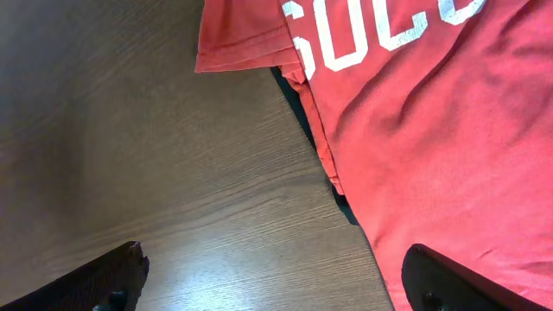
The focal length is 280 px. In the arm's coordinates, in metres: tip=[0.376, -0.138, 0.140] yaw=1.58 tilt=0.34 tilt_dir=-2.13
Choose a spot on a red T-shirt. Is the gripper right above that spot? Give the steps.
Red T-shirt: at (419, 76)
Where the gripper would land: (322, 163)
Error right in the image ≈ 0.058 m
Error up in the image ≈ 0.062 m
Image right, in the arm's axes = (cos(yaw), sin(yaw)) = (cos(1.58), sin(1.58)) = (-0.009, 1.000)
Image up, in the arm's axes = (-sin(yaw), cos(yaw)) = (-1.000, -0.009)
Move = error right * image right + error up * image up = 0.058 * (-0.009, 1.000) + 0.062 * (-1.000, -0.009) = (-0.063, 0.057) m
Target = tip + move = (0.376, -0.138) + (-0.063, 0.057) = (0.313, -0.081) m
Distance to move = sqrt((-0.063)^2 + 0.057^2) = 0.085 m
Lined up (within 0.02 m)? 0.085 >= 0.02, so no
